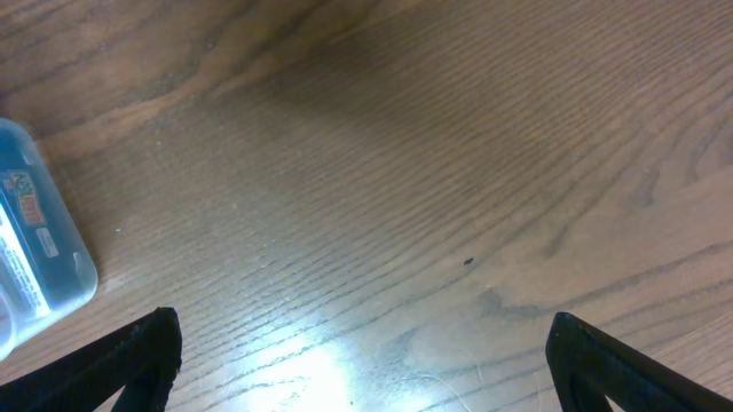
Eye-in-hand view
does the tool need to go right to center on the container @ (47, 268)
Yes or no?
no
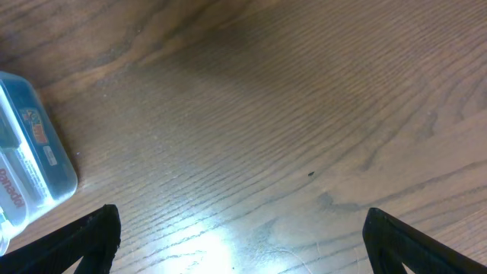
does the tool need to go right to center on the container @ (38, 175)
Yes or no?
no
